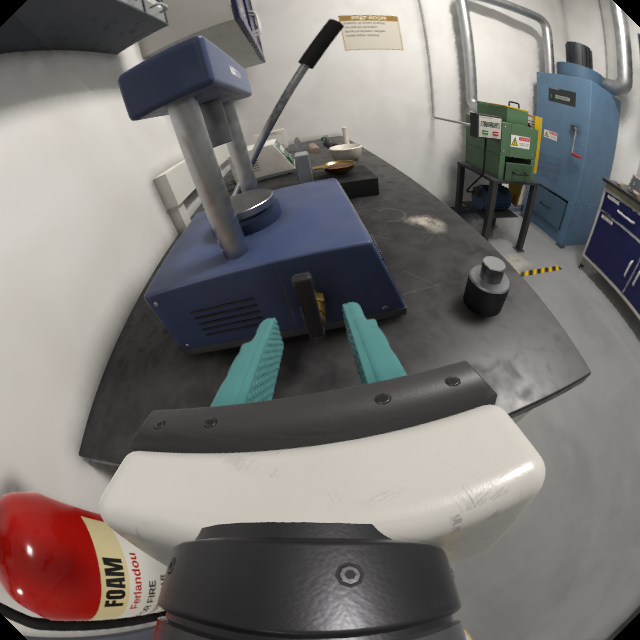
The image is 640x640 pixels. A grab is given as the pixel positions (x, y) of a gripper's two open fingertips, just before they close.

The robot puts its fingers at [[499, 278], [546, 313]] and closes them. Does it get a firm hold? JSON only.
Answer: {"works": false, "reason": "finger_hits_object"}

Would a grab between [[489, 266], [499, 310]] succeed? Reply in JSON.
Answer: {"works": true}

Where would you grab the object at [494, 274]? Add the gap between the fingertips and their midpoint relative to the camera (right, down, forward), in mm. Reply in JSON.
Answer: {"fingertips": [[461, 273], [515, 294]], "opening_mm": 79, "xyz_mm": [217, -46, 286]}

